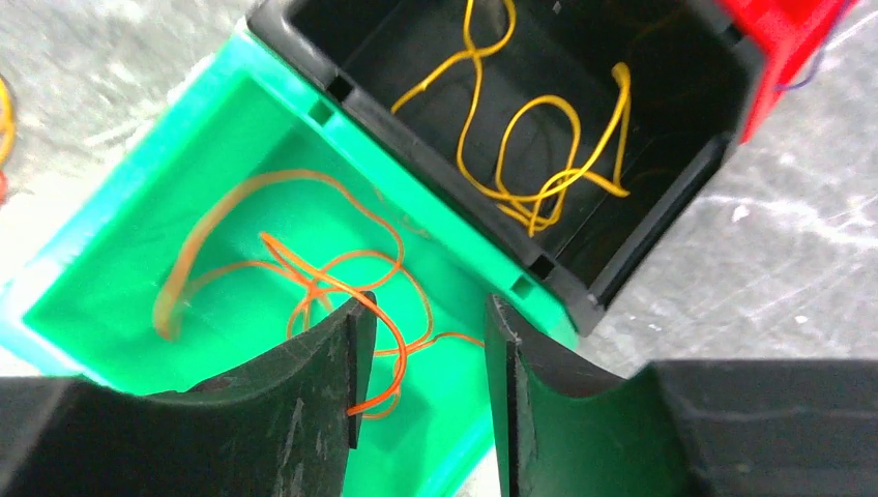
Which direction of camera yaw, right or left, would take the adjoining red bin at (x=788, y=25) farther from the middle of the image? Left.
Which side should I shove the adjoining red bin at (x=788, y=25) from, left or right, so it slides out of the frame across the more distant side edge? Right.
